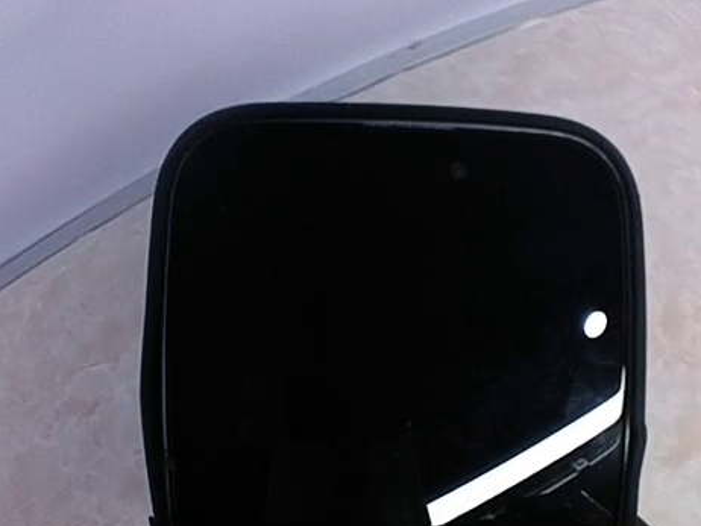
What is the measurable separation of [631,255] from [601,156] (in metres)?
0.017

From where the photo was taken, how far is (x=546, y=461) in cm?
7.6

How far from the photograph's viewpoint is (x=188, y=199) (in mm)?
81

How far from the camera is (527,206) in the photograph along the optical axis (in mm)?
80

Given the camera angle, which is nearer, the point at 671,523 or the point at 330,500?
the point at 330,500

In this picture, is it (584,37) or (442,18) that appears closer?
(584,37)

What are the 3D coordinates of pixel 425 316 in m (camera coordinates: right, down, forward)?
(0.011, 0.008, 0.080)

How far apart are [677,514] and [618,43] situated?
286 mm

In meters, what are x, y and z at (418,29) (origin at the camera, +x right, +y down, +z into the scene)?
(0.046, -0.166, 0.354)

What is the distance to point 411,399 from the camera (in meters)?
0.079

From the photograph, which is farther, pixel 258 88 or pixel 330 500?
pixel 258 88

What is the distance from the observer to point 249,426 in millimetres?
78

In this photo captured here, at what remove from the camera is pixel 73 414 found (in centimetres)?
29.2

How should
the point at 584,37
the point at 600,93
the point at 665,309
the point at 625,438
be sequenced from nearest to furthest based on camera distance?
the point at 625,438 < the point at 665,309 < the point at 600,93 < the point at 584,37

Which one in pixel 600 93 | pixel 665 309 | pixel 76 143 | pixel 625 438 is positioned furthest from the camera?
pixel 76 143

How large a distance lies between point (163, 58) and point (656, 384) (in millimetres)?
330

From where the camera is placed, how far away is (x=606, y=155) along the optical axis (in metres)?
0.080

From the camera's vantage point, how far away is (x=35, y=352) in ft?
1.053

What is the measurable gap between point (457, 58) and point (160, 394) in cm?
31.0

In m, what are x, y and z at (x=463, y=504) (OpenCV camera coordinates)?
(0.017, 0.037, 0.076)

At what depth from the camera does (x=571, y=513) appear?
7.5 cm

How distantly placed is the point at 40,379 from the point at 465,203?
1.089ft

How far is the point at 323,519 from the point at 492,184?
58 mm
